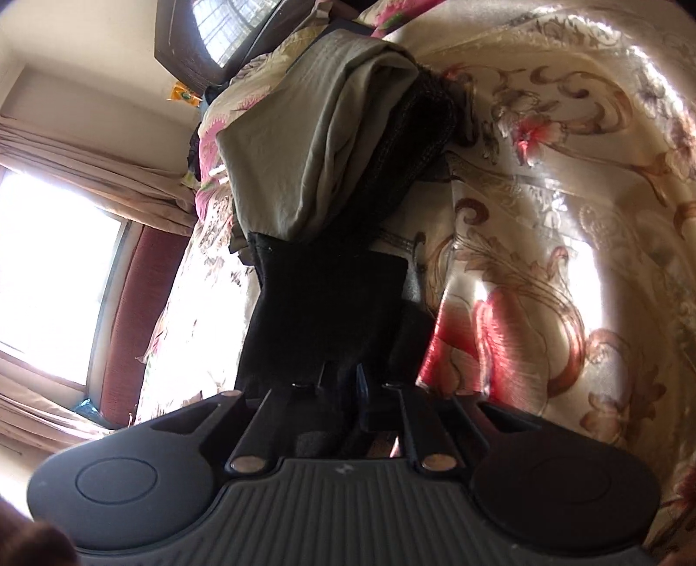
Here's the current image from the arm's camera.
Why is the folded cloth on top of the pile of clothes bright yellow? It isn't bright yellow; the cloth on top is grey.
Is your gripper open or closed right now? It's open.
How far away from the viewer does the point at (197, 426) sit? It's roughly 0.067 meters from the lens.
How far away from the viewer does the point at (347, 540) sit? Approximately 0.038 meters.
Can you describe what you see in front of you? I see folded grey and dark clothes lying on a shiny floral fabric, with a bright window and curtains to the left and my black gripper at the bottom.
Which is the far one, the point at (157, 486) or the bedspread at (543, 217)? That would be the bedspread at (543, 217).
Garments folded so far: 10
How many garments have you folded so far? I have folded 10 garments so far.
